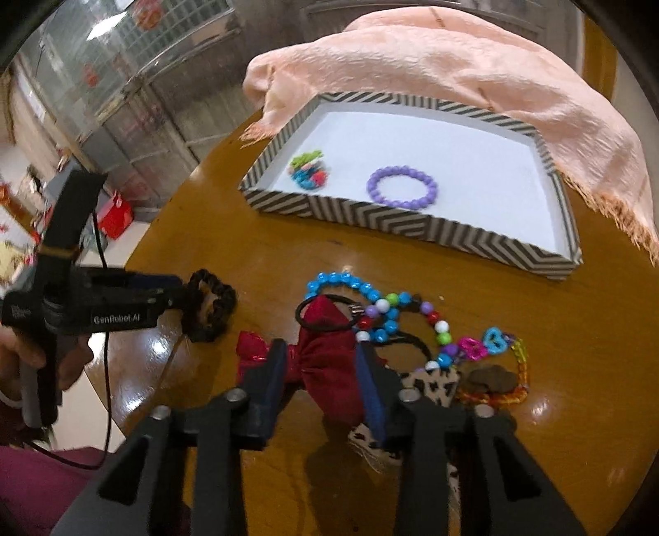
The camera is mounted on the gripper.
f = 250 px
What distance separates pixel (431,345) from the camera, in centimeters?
16.1
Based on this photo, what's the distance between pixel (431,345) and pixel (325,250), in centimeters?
11.9
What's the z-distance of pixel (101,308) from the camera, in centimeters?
10.9
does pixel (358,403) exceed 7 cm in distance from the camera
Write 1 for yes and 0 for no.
1
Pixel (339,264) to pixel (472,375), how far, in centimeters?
13.4
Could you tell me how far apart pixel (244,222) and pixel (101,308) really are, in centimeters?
18.0
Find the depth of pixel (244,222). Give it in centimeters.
26.3
